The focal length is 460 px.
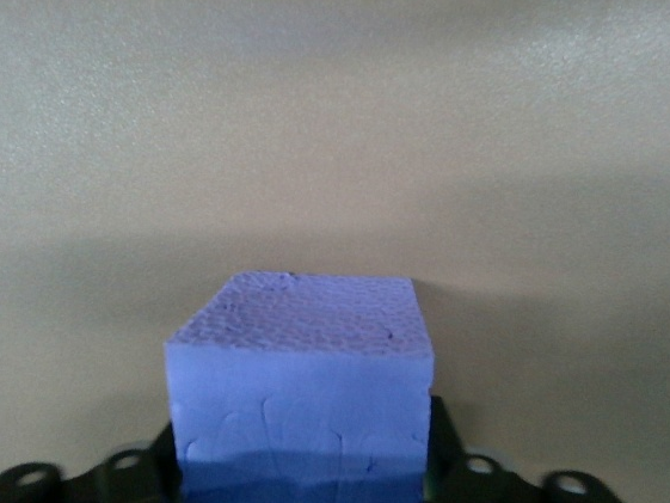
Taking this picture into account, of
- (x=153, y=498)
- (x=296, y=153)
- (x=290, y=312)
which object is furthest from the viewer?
(x=296, y=153)

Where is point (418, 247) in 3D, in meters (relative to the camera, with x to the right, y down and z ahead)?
(0.027, -0.001, 0.149)

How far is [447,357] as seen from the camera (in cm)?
15.7

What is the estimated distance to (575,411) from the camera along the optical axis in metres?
0.16

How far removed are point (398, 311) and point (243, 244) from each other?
0.06 meters

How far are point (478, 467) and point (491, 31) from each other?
119mm

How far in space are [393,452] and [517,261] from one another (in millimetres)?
75

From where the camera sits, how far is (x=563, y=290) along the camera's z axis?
0.15 m

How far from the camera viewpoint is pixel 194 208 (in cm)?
15.2

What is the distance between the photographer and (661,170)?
13.9 cm

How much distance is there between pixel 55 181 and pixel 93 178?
0.01 meters

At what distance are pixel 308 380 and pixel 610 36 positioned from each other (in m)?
0.13

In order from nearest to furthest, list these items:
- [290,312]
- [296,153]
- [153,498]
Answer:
[153,498], [290,312], [296,153]

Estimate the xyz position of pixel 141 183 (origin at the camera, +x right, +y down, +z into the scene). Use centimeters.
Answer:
(-6.3, -2.2, 15.2)

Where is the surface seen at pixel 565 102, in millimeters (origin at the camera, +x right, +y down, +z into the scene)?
(69, -45, 137)

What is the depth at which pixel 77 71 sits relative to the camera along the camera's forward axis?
14.6 cm

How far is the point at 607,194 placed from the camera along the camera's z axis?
0.14m

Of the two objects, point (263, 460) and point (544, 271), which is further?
point (544, 271)

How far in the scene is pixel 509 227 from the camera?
0.15 metres

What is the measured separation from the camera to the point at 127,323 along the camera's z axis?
16.3 centimetres

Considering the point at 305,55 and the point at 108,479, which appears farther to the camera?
the point at 305,55

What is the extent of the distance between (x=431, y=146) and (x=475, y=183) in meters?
0.02
